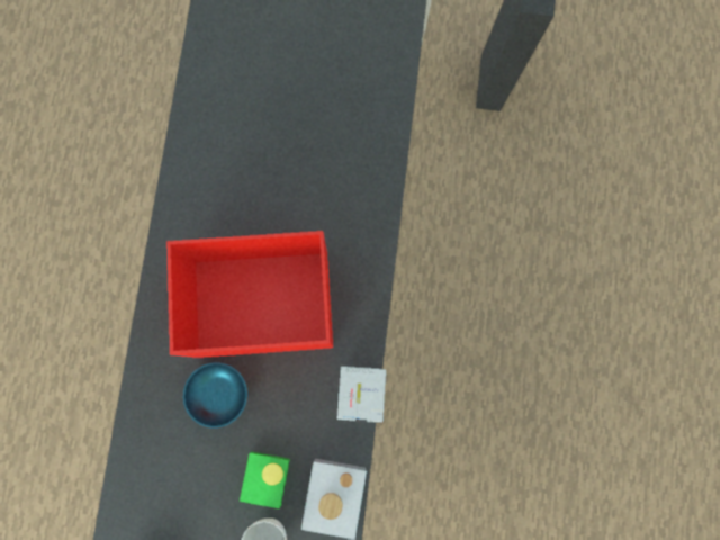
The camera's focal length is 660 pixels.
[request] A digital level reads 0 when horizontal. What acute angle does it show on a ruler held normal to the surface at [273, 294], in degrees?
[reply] about 90°
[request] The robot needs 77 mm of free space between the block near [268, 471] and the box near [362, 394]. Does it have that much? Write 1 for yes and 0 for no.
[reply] 1
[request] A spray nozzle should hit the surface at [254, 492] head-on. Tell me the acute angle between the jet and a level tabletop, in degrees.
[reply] about 90°
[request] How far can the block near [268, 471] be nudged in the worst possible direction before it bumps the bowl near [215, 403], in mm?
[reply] about 66 mm
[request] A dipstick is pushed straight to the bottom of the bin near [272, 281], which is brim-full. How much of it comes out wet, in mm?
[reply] about 190 mm
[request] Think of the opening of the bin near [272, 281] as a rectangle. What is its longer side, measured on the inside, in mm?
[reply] about 258 mm
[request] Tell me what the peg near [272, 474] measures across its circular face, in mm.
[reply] about 38 mm
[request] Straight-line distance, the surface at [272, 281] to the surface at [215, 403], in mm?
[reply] about 261 mm
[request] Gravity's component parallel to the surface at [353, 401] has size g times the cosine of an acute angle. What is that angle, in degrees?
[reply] about 90°
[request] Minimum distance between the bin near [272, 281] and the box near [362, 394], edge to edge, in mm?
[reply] about 44 mm
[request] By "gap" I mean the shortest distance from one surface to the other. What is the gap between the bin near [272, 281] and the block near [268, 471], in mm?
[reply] about 188 mm
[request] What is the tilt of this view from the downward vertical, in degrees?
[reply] about 9°
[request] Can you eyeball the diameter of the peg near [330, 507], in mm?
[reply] about 44 mm
